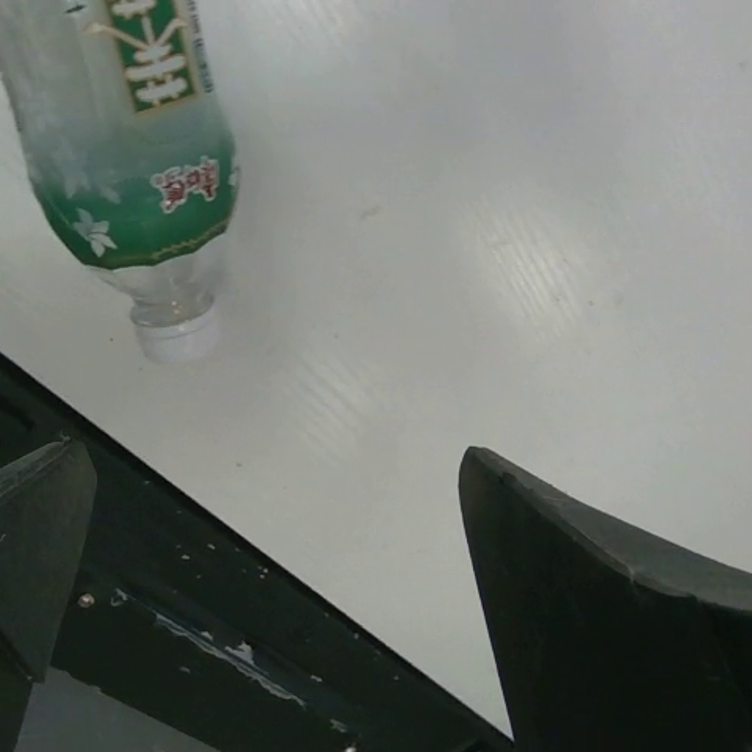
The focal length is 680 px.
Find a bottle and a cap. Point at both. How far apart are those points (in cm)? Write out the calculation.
Bottle: at (126, 137), depth ≈ 18.4 cm
Cap: at (180, 343), depth ≈ 24.0 cm
Difference across the image ≈ 5.3 cm
Depth difference = 24.0 - 18.4 = 5.6 cm
Total distance = √(difference across the image² + depth difference²) = √(5.3² + 5.6²) = 7.7 cm
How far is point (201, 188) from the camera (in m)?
0.20
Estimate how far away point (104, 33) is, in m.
0.17
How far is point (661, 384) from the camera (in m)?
0.35
